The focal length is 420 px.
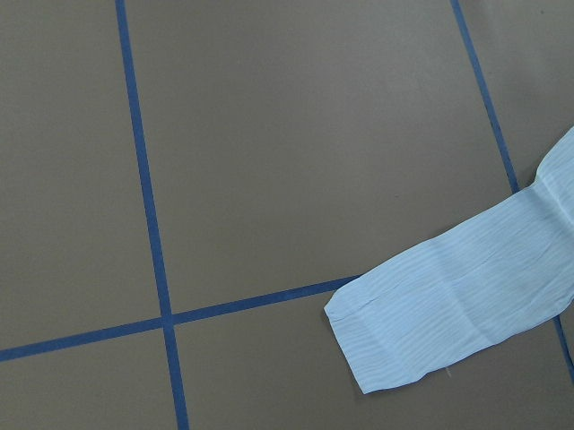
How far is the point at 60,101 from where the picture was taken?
1.406 feet

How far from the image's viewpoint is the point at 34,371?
37.3 centimetres

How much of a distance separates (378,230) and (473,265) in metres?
0.109

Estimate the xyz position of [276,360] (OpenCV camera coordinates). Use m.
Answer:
(-0.010, 0.138, 0.403)

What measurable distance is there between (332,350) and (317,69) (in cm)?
30.7

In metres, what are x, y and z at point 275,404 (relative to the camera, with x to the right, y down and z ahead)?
(-0.011, 0.177, 0.394)

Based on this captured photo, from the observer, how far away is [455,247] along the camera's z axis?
17.64 inches

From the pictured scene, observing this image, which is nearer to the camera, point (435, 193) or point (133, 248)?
point (133, 248)

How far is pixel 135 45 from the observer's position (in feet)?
1.483

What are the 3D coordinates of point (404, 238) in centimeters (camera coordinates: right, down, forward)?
(12.5, 2.3, 44.6)

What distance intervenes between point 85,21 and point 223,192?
24.2 cm

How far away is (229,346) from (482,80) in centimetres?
42.2

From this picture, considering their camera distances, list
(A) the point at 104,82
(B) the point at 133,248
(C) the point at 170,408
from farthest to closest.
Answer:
(A) the point at 104,82 → (B) the point at 133,248 → (C) the point at 170,408

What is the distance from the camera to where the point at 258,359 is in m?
0.401

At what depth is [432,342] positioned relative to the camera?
423mm

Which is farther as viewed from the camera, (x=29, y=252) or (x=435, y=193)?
(x=435, y=193)

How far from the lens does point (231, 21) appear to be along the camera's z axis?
47.3 cm

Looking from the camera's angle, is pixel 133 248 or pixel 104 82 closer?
pixel 133 248

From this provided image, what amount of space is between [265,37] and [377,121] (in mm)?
159

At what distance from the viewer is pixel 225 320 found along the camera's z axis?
404mm

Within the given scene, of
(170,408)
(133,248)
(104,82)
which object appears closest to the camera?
(170,408)

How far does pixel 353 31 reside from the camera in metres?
0.492

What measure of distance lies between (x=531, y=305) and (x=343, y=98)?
305mm
